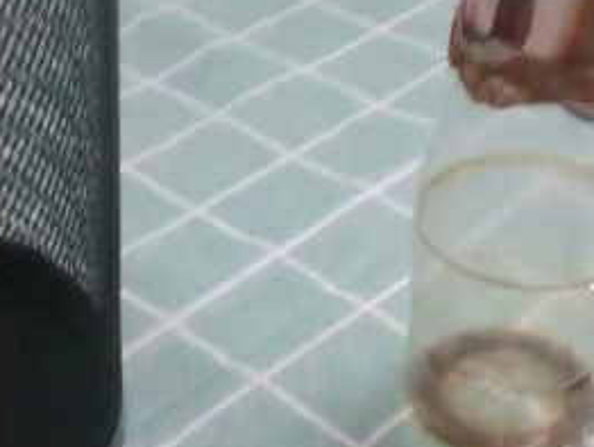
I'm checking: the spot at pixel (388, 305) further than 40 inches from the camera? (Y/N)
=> N.
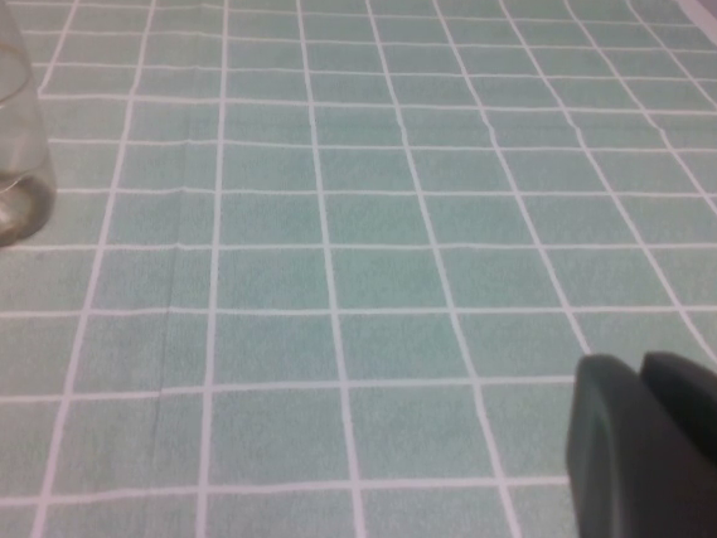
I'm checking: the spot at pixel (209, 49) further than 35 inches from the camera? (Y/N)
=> N.
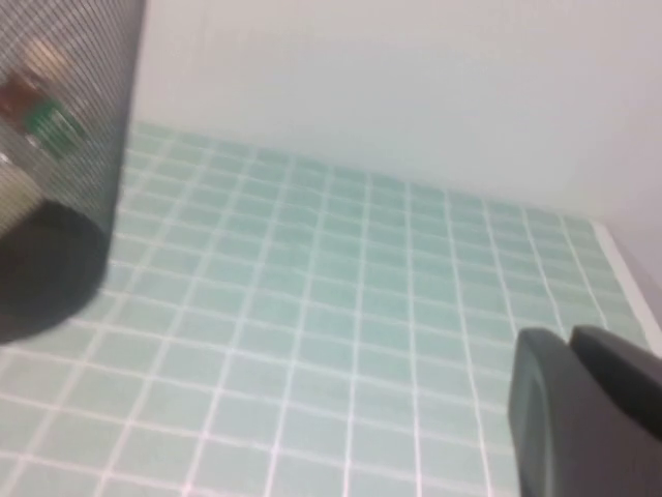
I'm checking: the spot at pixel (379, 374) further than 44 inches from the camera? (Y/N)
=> N.
